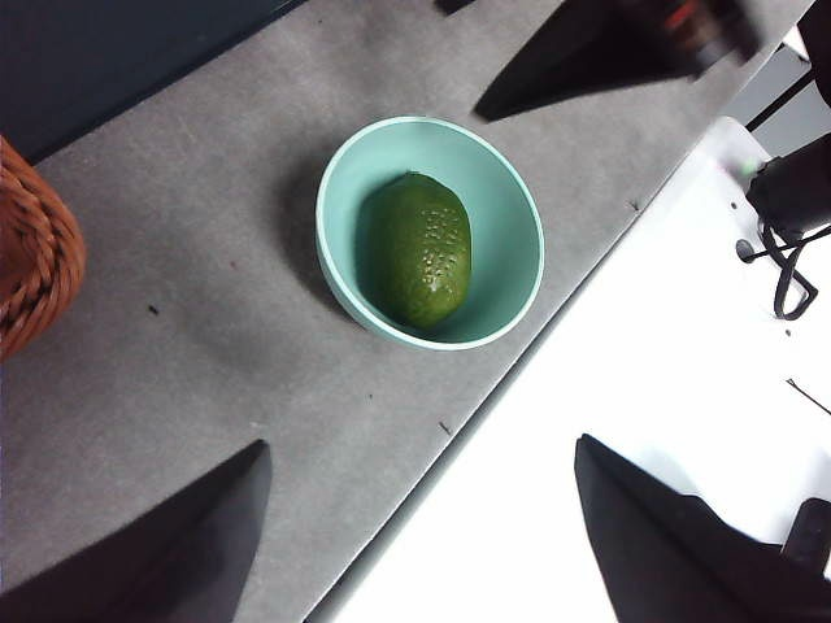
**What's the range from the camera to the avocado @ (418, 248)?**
28.3 centimetres

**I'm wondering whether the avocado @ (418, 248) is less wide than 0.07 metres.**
yes

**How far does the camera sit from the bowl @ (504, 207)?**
32.4 centimetres

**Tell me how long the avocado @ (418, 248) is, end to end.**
8.1 centimetres

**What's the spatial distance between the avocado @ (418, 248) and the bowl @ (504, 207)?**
6.8 centimetres

